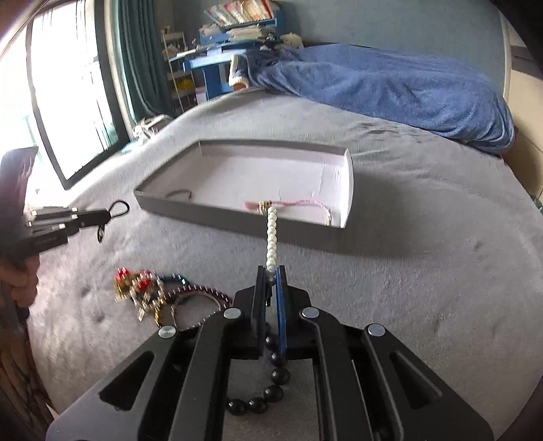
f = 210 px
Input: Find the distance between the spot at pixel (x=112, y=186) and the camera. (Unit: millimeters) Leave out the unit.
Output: 349
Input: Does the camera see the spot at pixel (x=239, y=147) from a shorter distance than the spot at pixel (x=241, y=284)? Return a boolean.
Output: false
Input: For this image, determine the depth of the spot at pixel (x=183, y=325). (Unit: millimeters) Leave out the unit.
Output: 161
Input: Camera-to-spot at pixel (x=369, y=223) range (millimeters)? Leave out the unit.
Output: 241
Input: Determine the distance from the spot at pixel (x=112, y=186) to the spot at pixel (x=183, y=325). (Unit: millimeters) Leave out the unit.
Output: 361
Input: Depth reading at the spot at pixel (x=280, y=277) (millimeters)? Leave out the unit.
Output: 105
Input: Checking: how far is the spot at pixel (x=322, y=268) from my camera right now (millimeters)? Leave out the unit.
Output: 200
